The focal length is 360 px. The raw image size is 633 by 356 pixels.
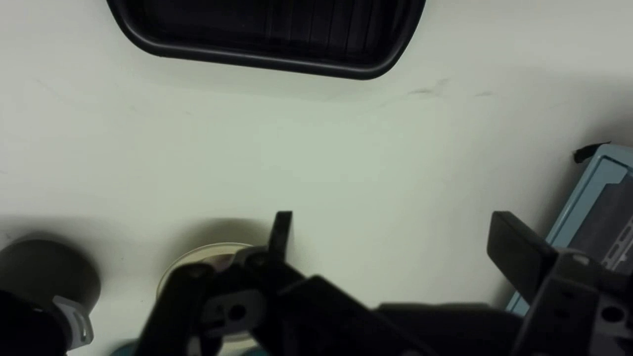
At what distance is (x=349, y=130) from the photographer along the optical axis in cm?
37.9

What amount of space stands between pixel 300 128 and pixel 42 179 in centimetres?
26.0

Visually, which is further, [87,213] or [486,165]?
[486,165]

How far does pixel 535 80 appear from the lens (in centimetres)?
38.1

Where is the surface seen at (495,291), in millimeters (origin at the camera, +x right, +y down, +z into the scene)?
(250, 158, 514)

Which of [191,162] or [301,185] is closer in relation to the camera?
[191,162]

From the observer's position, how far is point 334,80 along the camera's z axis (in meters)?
0.35

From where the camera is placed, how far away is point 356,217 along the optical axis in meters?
0.43

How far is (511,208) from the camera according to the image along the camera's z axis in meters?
0.45

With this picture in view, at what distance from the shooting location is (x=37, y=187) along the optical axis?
361mm

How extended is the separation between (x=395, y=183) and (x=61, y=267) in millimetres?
361

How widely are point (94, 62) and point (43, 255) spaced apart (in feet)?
0.66

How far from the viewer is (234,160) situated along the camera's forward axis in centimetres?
37.7

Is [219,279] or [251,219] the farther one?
[251,219]

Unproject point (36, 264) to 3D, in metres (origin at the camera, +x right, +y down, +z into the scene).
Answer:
(-0.271, 0.081, 0.349)

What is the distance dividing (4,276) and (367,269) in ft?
1.22

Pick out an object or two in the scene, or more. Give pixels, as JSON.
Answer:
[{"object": "plate", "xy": [183, 259]}]

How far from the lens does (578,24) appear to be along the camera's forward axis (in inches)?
14.22
